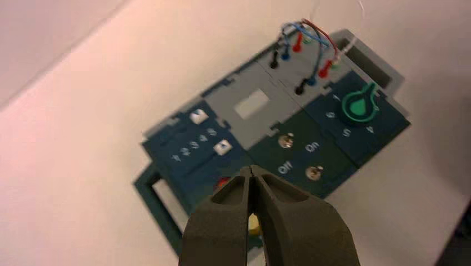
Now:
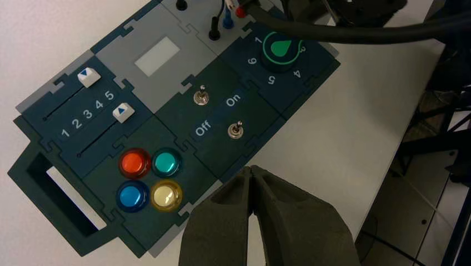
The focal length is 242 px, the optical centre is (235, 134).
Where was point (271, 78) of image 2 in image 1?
[346, 131]
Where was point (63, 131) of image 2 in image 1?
[175, 156]
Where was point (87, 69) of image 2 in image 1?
[198, 110]
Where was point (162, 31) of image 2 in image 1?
[256, 84]
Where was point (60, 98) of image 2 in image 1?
[175, 130]
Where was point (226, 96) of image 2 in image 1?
[306, 143]
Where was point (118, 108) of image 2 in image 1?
[220, 144]
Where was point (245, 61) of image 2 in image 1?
[324, 114]
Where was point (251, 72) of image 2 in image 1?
[329, 124]
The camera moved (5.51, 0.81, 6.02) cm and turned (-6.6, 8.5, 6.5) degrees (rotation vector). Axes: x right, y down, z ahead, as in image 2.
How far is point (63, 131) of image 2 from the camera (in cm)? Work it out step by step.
In image 1: (175, 156)
Lens distortion: small
With the camera's turn undone = (175, 156) rotated by (6.6, -8.5, -6.5) degrees = (137, 137)
Shift in x = 137 - 63 = 74 px
Pixels from centre = 137 - 235 = -98 px
Depth = (focal length * move right - pixels from centre * move ahead) / shift = (242 * 5.51 - (-98) * 6.02) / 74 = (1333.42 - (-589.96)) / 74 = 1923.38 / 74 = 26.0 cm
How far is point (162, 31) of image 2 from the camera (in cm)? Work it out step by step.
In image 1: (256, 84)
Lens distortion: small
With the camera's turn undone = (256, 84) rotated by (6.6, -8.5, -6.5) degrees = (213, 54)
Shift in x = 213 - 162 = 51 px
Pixels from centre = 213 - 235 = -22 px
Depth = (focal length * move right - pixels from centre * move ahead) / shift = (242 * 5.51 - (-22) * 6.02) / 51 = (1333.42 - (-132.44)) / 51 = 1465.86 / 51 = 28.7 cm
